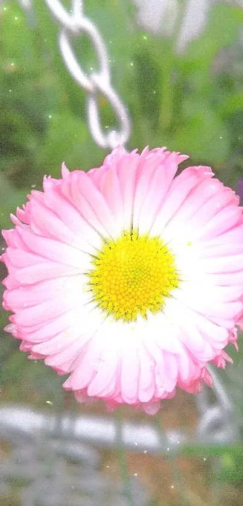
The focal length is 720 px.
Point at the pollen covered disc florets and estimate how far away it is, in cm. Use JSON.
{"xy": [133, 275], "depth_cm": 11.8}
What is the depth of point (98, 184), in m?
0.110
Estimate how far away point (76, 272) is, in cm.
12.0
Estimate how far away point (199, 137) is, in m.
0.135
